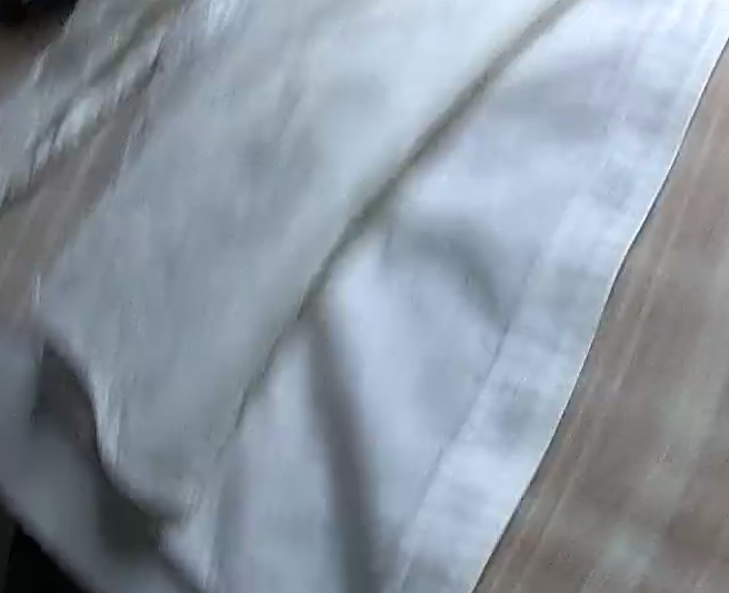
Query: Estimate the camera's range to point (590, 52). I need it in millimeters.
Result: 179 millimeters
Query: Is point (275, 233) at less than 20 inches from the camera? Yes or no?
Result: Yes
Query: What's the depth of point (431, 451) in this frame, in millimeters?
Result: 161 millimeters
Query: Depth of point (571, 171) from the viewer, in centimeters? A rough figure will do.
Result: 17 centimeters
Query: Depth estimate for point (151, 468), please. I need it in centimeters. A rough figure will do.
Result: 21 centimeters
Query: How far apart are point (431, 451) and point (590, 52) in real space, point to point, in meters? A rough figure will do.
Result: 0.12 meters
